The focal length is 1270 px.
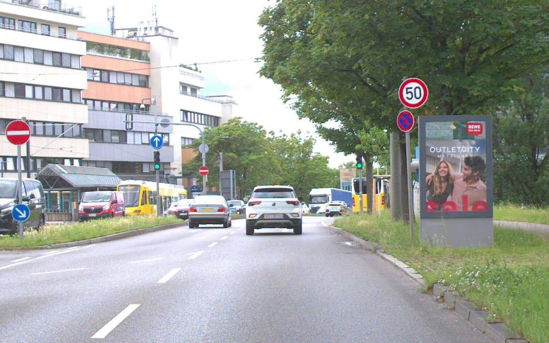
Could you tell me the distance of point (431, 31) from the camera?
30257 millimetres

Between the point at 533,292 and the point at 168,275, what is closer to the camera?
the point at 533,292

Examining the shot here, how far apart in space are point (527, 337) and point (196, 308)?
4.52 meters

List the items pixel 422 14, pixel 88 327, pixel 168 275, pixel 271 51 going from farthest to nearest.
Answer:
1. pixel 271 51
2. pixel 422 14
3. pixel 168 275
4. pixel 88 327

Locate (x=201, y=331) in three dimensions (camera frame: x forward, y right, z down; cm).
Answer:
(1209, -70, 152)

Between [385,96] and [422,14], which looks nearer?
[422,14]

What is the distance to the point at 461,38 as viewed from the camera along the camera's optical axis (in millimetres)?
26298

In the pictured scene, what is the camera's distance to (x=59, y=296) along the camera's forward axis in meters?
15.6

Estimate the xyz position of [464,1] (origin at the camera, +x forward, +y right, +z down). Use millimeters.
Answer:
(26878, 4038, -3583)

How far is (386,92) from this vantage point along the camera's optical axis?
1405 inches

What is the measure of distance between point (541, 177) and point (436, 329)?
62.3 metres

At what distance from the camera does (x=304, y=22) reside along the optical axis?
113 feet

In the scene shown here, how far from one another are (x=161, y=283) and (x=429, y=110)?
45.0ft

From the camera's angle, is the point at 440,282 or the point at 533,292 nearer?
the point at 533,292

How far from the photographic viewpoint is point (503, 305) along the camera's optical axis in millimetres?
11839

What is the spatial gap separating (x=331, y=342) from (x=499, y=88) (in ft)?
50.8

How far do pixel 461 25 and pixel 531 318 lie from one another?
54.6 feet

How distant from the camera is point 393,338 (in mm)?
11340

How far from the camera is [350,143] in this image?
51772 mm

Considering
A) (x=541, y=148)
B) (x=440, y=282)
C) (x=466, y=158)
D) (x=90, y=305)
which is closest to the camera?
(x=90, y=305)

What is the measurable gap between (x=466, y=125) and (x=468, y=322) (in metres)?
12.0

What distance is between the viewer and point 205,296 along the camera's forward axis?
15.3 meters

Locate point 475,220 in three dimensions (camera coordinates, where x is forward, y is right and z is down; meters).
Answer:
(24.06, 3.83, 0.93)
